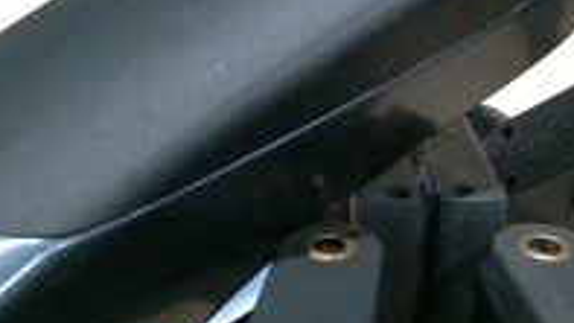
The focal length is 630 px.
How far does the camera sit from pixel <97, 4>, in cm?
Around 6.2 cm.
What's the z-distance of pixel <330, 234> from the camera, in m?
Roughly 0.061 m.
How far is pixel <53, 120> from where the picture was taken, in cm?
5.6 cm, roughly.
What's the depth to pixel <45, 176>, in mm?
53 mm.
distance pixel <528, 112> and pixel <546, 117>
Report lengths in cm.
0.3 cm
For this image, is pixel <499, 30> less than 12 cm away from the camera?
yes
